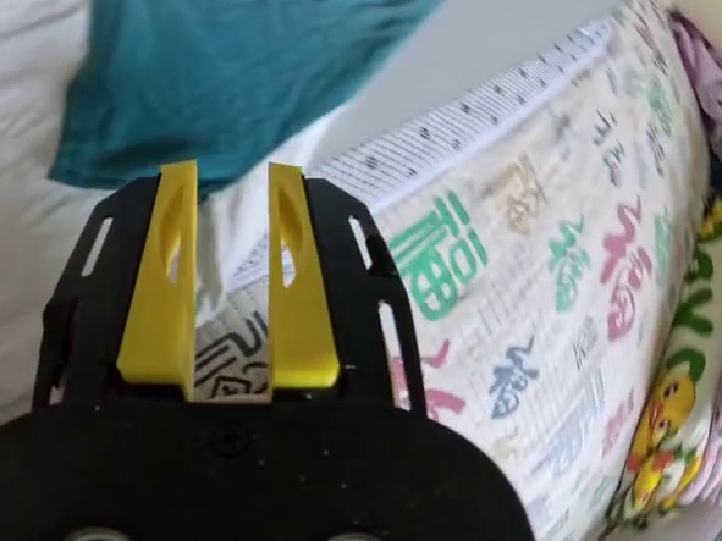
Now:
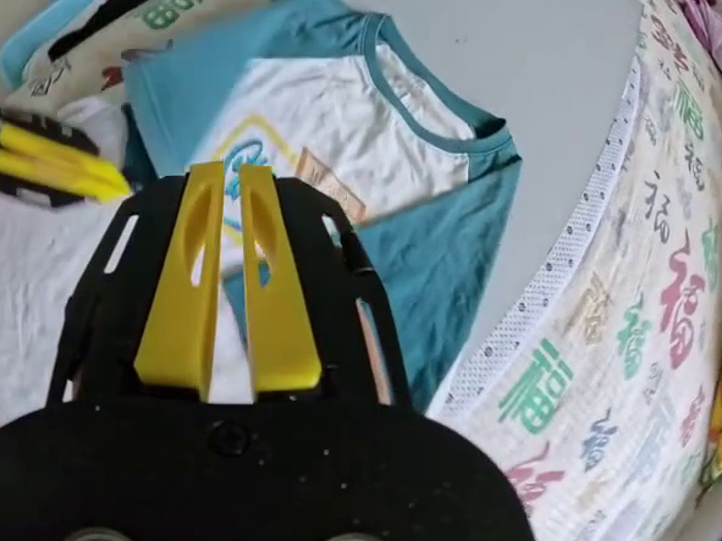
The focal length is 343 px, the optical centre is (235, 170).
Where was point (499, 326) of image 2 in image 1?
[389, 137]
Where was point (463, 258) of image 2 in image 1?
[353, 35]
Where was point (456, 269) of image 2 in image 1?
[341, 41]
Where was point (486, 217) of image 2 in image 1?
[391, 14]
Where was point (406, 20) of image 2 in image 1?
out of view
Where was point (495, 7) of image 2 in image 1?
out of view
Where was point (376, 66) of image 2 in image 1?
out of view
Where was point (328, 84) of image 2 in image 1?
out of view
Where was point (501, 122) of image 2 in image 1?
out of view
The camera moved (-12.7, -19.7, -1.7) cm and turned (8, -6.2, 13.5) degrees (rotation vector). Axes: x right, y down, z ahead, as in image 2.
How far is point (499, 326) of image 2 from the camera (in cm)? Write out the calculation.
Same point in image 1: (389, 137)
Lens distortion: too large to triangulate
Depth ~ 29.0 cm
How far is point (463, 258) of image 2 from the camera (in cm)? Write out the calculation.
Same point in image 1: (353, 35)
Lens distortion: too large to triangulate
Depth ~ 31.1 cm
